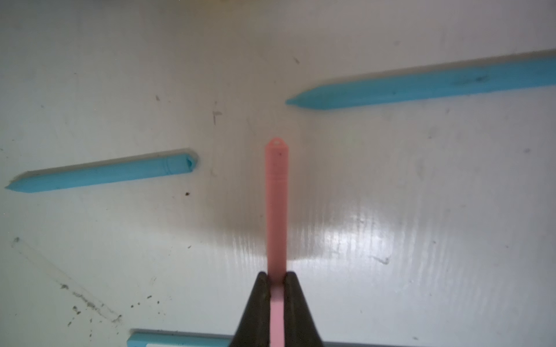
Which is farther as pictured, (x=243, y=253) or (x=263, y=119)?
(x=243, y=253)

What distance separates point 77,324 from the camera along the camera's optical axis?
149 millimetres

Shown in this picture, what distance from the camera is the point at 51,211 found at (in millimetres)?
119

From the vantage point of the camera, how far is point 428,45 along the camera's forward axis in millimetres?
72

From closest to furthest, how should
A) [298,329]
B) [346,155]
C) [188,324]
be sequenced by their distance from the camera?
[298,329]
[346,155]
[188,324]

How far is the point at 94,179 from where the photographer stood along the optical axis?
4.14 inches

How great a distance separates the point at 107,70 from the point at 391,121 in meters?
0.13

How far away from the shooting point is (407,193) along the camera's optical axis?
8.9cm

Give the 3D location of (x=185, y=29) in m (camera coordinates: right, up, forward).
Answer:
(-0.038, 0.056, 0.081)

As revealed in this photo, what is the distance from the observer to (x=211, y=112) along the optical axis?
8.9 cm

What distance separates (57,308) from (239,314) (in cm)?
14.4

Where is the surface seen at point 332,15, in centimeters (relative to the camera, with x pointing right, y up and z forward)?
(2.1, 5.6, 7.3)

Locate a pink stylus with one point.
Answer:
(277,204)

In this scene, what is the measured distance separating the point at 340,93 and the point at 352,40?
19 millimetres

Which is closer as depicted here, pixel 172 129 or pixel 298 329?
pixel 298 329

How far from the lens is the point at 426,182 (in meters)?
0.09

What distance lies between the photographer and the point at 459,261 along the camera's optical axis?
0.311ft

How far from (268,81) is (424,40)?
6.0 cm
